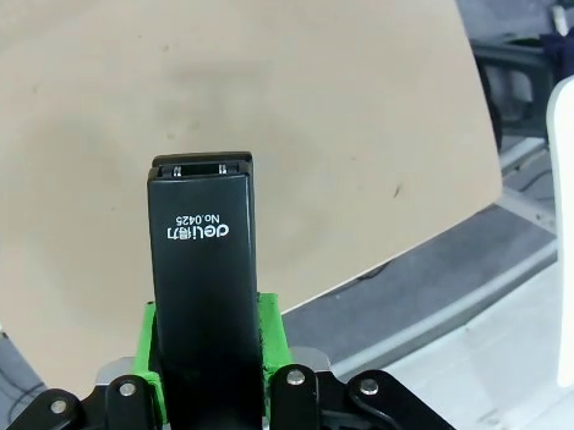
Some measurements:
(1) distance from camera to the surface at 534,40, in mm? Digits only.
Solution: 1313
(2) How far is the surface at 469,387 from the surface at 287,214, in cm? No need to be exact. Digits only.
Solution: 128
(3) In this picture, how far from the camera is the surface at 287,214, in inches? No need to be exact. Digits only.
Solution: 18
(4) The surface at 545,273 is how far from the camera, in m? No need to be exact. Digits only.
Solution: 1.76
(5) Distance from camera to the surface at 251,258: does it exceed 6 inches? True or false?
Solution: false
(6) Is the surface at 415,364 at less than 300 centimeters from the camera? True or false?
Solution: true
